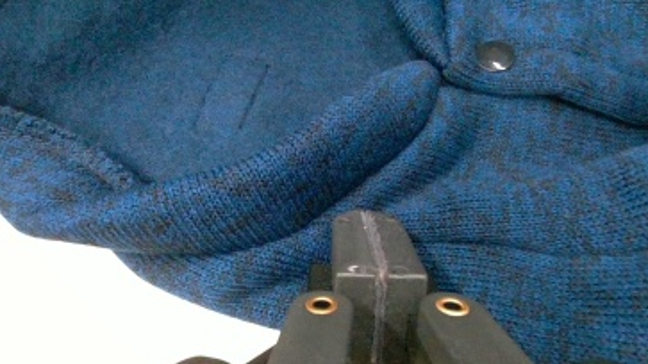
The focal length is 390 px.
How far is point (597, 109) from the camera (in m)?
0.124
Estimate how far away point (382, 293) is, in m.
0.078
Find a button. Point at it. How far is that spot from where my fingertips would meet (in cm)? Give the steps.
Where the fingertips would meet: at (354, 236), depth ≈ 11.2 cm
Button: at (493, 56), depth ≈ 13.6 cm
Ahead = object depth - fingertip depth = 13.6 - 11.2 = 2.4 cm
Right of the fingertips ≈ 5.1 cm
Down from the fingertips ≈ -6.2 cm
Distance = √(ahead² + right² + down²) = √(2.4² + 5.1² + (-6.2)²) = 8.4 cm
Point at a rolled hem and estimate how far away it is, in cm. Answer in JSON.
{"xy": [241, 202], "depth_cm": 10.1}
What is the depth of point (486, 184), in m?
0.110
